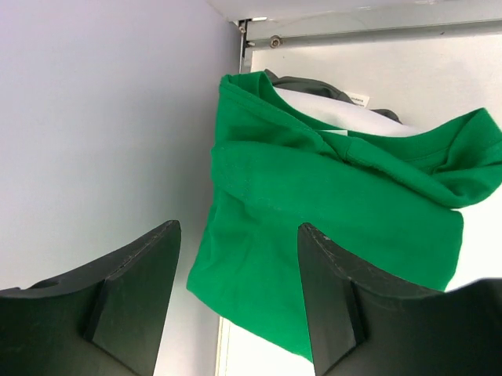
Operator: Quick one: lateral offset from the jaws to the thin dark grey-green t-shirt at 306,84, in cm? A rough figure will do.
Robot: Right by 6 centimeters.
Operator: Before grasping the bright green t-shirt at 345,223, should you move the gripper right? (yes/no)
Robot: Yes.
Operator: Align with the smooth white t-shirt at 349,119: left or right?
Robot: Right.
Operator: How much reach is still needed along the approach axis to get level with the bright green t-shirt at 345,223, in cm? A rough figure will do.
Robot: 4 centimeters.
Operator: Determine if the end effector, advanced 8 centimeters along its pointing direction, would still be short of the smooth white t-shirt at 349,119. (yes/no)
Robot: Yes.
